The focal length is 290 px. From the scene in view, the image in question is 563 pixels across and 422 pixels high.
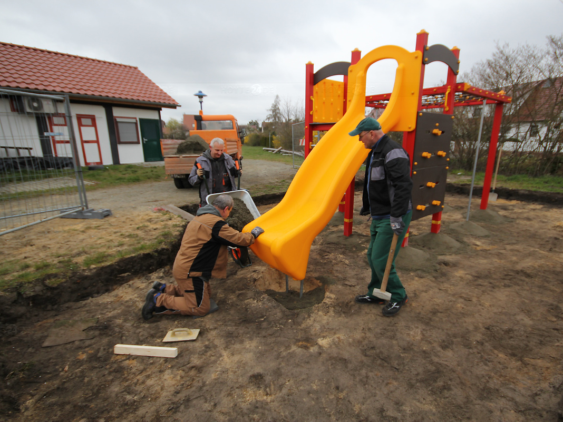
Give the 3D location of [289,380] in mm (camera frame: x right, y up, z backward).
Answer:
(64, -1356, -2326)

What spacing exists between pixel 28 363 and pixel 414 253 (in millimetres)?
4710

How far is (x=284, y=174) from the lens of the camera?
485 inches

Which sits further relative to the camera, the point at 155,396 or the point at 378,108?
the point at 378,108

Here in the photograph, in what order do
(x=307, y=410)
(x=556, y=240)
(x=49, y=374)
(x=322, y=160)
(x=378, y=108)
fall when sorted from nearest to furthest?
1. (x=307, y=410)
2. (x=49, y=374)
3. (x=322, y=160)
4. (x=556, y=240)
5. (x=378, y=108)

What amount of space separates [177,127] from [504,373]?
42.6 m

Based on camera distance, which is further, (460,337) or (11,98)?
(11,98)

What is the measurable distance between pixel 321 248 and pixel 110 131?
12.2 meters

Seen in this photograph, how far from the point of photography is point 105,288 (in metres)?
3.77

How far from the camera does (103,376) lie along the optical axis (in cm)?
244

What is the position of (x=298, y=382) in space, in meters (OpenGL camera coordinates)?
(0.14, -1.36, -2.30)

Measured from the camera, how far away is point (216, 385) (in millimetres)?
2307

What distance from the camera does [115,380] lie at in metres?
2.41

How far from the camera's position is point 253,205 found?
4.55 metres

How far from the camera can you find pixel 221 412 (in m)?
2.06

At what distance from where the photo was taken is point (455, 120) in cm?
1205

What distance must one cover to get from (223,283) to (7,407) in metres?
2.22

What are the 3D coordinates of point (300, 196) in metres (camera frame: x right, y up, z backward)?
(0.28, 0.21, -4.08)

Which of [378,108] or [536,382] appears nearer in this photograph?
[536,382]

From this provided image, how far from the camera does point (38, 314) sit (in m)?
3.24

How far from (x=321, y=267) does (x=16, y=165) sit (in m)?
7.02

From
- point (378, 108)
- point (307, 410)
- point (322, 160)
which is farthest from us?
point (378, 108)

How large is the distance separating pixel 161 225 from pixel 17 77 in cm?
1055
